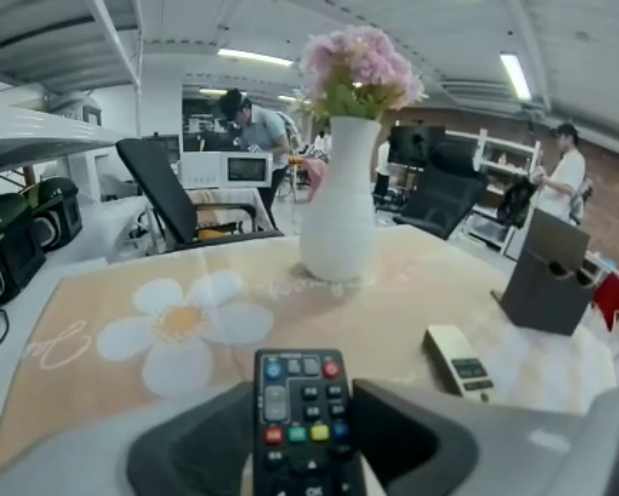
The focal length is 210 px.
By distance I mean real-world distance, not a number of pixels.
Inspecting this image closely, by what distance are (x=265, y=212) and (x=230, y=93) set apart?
90.9cm

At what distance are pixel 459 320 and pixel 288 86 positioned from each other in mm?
5900

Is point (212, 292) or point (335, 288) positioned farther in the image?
point (335, 288)

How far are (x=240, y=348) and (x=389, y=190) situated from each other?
202.19 inches

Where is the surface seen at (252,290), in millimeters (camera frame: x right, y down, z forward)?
(-70, 52, 254)

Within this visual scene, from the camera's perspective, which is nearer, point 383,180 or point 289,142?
point 289,142

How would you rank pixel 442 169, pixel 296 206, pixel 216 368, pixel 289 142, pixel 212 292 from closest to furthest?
pixel 216 368 < pixel 212 292 < pixel 442 169 < pixel 289 142 < pixel 296 206

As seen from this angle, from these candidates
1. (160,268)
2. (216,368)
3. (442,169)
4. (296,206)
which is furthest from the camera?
(296,206)

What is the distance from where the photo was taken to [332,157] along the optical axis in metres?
0.252

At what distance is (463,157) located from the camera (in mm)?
962

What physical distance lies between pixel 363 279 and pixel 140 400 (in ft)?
0.977

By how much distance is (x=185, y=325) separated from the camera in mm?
188

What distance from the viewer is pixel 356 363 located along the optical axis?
0.575 ft

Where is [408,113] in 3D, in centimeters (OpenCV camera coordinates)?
(239.2, -331.4, 470.7)

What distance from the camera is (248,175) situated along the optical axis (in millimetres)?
1496

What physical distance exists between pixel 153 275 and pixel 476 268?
1.992 feet

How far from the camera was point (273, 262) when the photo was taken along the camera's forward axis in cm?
32.5

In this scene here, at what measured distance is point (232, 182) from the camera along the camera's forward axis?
1473 millimetres

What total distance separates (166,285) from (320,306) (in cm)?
19.9

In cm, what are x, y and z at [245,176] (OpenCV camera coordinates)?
(-45.4, -52.1, 149.4)

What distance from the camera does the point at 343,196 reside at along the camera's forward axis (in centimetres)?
25.2

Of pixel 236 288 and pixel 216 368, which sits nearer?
pixel 216 368

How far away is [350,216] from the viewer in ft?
0.841
